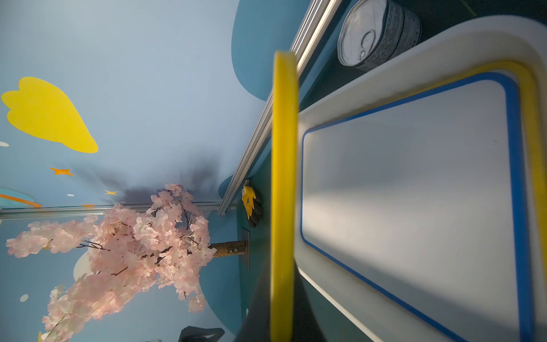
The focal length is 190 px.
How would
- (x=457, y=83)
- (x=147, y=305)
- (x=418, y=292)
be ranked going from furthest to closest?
1. (x=147, y=305)
2. (x=418, y=292)
3. (x=457, y=83)

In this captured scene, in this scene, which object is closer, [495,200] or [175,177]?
[495,200]

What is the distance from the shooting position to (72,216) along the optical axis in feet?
2.72

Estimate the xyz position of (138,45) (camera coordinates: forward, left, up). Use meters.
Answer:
(0.327, 0.230, 0.186)

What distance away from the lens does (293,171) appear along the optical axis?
0.06 meters

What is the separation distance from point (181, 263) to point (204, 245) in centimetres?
9.1

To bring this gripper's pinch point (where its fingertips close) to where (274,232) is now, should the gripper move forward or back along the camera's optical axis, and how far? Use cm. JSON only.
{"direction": "back", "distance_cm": 3.4}

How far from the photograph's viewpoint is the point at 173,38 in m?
0.33

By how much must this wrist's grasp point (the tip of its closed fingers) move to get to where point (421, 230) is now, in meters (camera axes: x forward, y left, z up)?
(0.105, -0.154, -0.015)

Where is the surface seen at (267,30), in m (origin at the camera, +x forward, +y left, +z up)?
(0.338, 0.010, 0.216)

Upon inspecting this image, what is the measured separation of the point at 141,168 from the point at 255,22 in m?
0.57

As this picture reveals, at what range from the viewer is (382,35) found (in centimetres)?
20.3

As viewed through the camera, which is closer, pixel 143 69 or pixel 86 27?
pixel 86 27

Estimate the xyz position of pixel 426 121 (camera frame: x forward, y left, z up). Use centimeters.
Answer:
(19.8, -15.9, 3.9)

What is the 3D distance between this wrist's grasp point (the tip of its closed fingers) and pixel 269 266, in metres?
0.01

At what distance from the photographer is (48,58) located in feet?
1.07

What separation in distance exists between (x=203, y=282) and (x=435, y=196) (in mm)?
972

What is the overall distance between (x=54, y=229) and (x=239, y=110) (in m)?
0.61

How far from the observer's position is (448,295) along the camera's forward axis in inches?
6.84

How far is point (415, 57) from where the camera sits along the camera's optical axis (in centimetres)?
17.2

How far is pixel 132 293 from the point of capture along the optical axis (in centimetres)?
64.1

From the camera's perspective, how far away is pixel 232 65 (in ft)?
1.26

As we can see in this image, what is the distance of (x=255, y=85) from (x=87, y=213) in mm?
960

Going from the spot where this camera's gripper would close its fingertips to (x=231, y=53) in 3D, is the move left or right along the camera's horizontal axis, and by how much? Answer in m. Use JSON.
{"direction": "left", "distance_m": 0.080}

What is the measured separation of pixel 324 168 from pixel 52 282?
114.9 centimetres

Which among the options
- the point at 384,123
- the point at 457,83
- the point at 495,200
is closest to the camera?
the point at 495,200

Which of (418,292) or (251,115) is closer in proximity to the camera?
(418,292)
